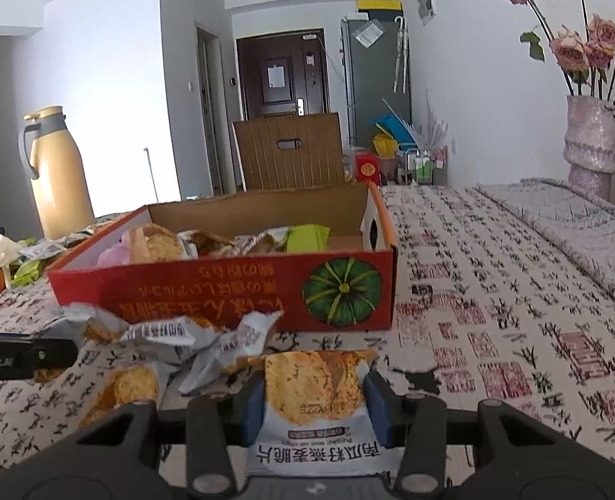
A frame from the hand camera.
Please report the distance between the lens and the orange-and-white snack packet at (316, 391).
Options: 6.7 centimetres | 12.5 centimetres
12.5 centimetres

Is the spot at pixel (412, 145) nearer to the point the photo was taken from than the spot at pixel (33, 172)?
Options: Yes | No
No

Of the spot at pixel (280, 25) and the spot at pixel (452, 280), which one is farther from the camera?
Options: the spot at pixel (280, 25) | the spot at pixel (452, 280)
the spot at pixel (280, 25)

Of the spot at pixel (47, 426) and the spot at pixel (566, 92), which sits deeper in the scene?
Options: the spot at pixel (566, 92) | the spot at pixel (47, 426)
the spot at pixel (566, 92)

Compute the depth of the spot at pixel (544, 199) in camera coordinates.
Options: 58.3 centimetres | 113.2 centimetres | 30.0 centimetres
58.3 centimetres

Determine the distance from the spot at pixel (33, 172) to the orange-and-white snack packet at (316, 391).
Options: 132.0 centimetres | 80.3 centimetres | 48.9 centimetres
80.3 centimetres

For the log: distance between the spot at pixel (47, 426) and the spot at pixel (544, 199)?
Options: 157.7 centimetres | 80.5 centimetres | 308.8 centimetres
80.5 centimetres

